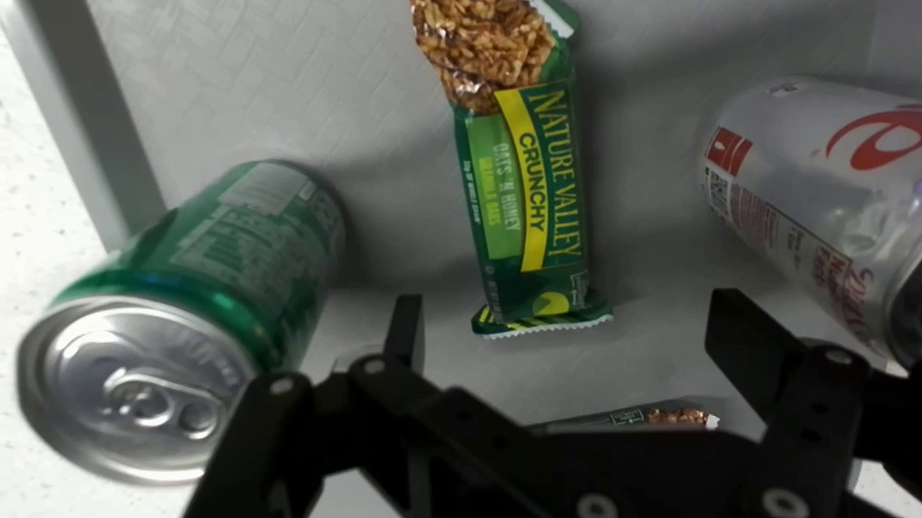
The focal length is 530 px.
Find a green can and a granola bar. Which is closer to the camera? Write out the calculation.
Green can: pixel (195, 316), depth: about 11.1 cm
Granola bar: pixel (526, 187), depth: about 18.3 cm
Compare the depths: 11.1 < 18.3
Answer: green can
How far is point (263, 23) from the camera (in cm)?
18.1
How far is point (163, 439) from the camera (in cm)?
12.2
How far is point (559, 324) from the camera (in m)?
0.212
